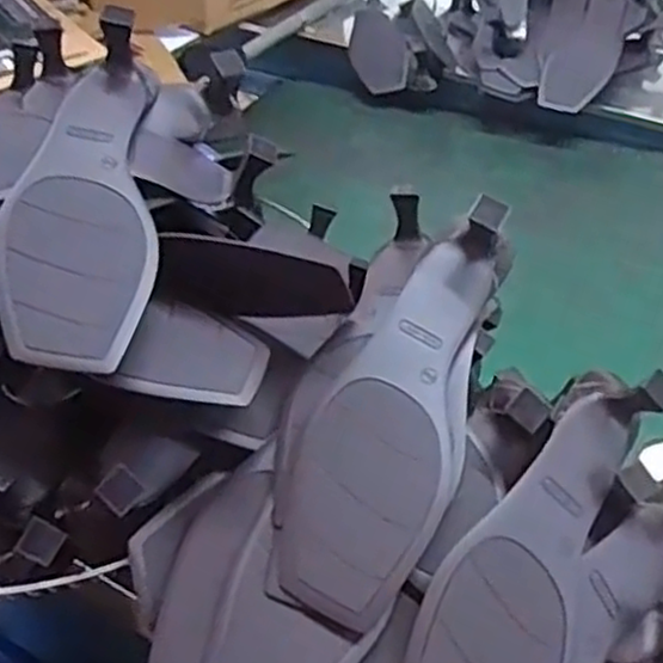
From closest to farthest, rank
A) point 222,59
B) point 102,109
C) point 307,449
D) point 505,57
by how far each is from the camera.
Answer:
1. point 307,449
2. point 102,109
3. point 505,57
4. point 222,59

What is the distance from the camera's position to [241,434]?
0.494 metres

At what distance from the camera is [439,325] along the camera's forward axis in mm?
491

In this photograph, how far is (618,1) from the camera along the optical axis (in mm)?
1043

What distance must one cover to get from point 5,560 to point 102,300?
0.169 meters

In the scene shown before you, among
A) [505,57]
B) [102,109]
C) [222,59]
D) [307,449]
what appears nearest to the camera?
[307,449]

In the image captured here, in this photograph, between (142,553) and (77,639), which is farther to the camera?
(77,639)

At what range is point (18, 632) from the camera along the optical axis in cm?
108.0

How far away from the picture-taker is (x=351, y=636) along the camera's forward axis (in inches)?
16.64

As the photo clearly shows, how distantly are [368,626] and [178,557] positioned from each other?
0.110 meters

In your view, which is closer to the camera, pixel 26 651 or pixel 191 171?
pixel 191 171

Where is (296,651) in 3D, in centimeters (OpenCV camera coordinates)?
(-1.7, 15.6, 41.7)

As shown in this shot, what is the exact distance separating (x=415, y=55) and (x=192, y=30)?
302 millimetres

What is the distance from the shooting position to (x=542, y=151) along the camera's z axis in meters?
0.999

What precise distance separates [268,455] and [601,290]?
0.450m

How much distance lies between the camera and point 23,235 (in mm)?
455

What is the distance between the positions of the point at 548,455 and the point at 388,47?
796 millimetres

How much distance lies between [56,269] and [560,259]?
0.533 meters

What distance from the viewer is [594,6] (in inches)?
41.16

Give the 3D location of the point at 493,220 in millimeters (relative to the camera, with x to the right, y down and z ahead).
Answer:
(93, -63, 482)

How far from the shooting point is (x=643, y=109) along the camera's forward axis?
1.144m

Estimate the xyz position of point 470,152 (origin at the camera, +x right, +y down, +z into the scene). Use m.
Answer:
(0.164, -0.212, 0.997)

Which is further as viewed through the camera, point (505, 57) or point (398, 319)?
point (505, 57)
